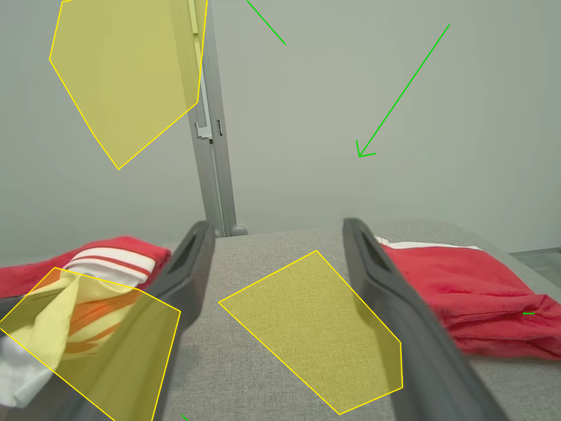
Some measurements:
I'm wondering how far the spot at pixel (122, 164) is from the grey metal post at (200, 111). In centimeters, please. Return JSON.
{"value_cm": 21.6}
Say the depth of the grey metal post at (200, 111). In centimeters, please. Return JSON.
{"value_cm": 69.8}
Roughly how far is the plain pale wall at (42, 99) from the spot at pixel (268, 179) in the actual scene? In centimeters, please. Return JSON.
{"value_cm": 51.6}
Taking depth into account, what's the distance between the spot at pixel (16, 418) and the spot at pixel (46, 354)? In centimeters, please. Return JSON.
{"value_cm": 12.3}
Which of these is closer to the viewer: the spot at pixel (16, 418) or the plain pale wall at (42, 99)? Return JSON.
{"value": "spot at pixel (16, 418)"}
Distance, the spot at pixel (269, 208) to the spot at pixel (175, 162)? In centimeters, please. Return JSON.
{"value_cm": 24.9}
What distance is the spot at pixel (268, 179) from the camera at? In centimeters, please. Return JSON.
{"value_cm": 78.3}
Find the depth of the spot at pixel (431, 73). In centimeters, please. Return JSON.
{"value_cm": 72.7}
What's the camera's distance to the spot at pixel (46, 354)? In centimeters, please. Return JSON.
{"value_cm": 17.2}
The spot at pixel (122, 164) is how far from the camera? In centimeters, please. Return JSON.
{"value_cm": 71.5}
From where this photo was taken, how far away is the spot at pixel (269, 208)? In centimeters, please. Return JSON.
{"value_cm": 81.1}
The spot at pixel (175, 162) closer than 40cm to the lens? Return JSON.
{"value": false}
